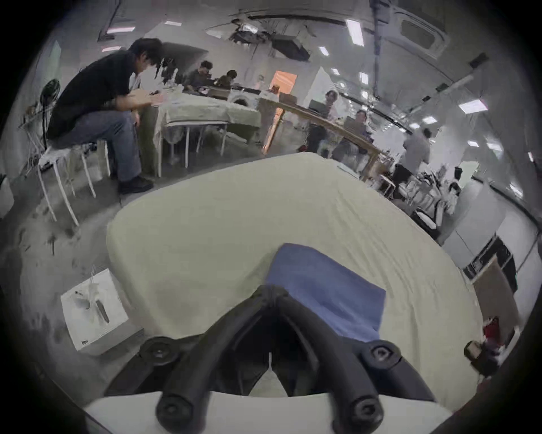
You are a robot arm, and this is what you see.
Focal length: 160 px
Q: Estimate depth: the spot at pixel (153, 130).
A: 713 mm.
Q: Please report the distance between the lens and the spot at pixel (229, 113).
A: 1175 mm.
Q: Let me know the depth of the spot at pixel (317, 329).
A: 66 mm.
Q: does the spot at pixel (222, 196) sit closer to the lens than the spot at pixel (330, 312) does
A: No.
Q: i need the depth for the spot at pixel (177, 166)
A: 1237 mm.
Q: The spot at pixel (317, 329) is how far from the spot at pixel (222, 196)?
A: 337 mm.
